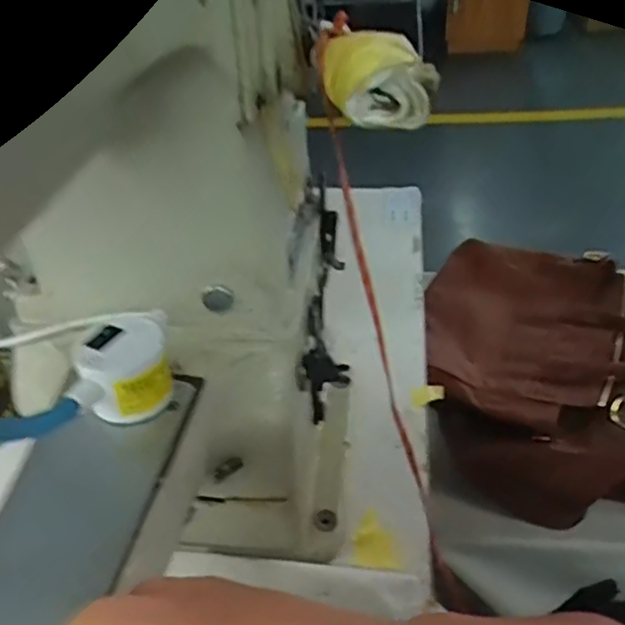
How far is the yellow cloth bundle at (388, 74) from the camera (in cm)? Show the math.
Edge pixels: (322, 79), (440, 79)
Real size ≈ 4.5 cm
Apparent size = 440 - 322 = 118 px
Focal length ≈ 640 px
Distance from the camera = focal length * real size / apparent size = 640 * 4.5 / 118 = 24.4 cm
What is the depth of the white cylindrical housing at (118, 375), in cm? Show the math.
Edge pixels: (123, 314), (123, 424)
Real size ≈ 4.7 cm
Apparent size = 424 - 314 = 110 px
Distance from the camera = focal length * real size / apparent size = 640 * 4.7 / 110 = 27.3 cm
